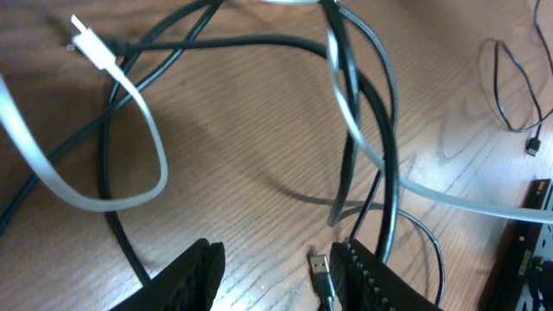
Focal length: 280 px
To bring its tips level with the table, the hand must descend 9.4 centimeters.
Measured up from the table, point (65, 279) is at 0.0 centimeters.
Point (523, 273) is 2.5 centimeters above the table.
